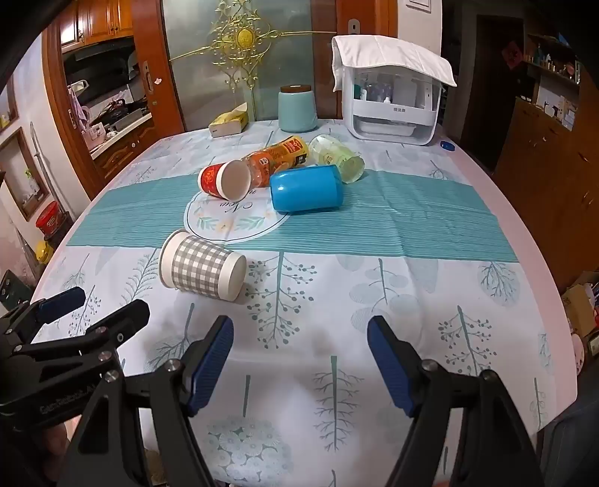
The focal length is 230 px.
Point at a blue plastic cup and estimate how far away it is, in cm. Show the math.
Location: (315, 186)
Edges: (271, 192), (342, 184)
Apparent size = √((342 - 271)² + (192 - 184)²) = 71 px
True size ≈ 10.0 cm
Distance from the camera = focal length × true size / apparent size = 230 × 10.0 / 71 = 32.4 cm
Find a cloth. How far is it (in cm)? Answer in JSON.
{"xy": [300, 408], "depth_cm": 17.5}
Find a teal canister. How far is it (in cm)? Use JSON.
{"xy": [296, 99], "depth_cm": 49.7}
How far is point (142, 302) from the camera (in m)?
0.12
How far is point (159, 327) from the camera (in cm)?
22.7
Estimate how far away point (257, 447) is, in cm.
15.0
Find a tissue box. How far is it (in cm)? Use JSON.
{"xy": [231, 122], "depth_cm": 57.8}
